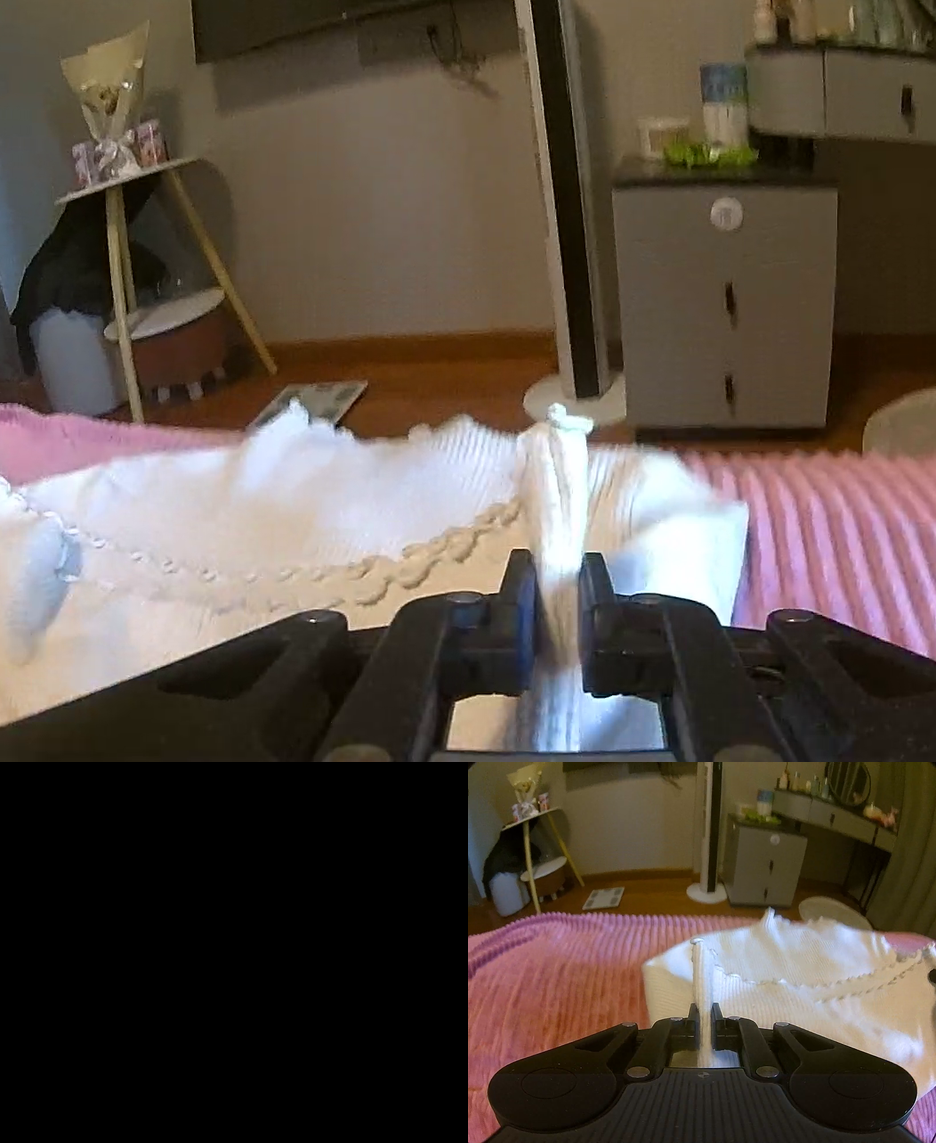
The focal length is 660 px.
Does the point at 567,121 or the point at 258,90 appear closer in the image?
the point at 567,121

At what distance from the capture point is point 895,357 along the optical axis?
1.409 meters

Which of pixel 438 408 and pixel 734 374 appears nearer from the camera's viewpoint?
pixel 734 374

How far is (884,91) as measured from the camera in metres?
0.887

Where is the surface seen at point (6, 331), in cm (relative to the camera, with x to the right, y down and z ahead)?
(-188.7, -22.2, 221.8)

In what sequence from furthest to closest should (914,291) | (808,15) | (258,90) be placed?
(258,90) > (914,291) > (808,15)

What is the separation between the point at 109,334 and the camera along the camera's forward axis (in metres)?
1.713

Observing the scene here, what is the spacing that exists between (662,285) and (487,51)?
797mm

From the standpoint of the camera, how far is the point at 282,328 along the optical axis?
78.85 inches

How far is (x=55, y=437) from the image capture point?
0.499 m

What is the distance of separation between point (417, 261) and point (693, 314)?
2.843 ft

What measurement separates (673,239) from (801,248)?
0.230 meters

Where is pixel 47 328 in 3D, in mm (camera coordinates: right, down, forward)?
(-1288, -174, 1731)

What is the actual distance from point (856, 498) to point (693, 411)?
3.307 ft

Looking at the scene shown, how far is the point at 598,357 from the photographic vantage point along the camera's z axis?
1450 millimetres

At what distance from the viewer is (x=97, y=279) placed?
1745mm

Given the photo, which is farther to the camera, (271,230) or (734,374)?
(271,230)

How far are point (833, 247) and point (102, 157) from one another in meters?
1.724

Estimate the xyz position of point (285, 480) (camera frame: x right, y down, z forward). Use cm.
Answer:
(-10.4, 5.5, 36.5)

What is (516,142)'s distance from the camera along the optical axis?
1.590 m

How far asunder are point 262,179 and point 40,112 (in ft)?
3.269

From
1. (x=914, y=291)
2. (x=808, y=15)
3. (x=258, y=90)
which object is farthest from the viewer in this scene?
(x=258, y=90)

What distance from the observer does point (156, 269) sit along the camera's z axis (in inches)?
74.92
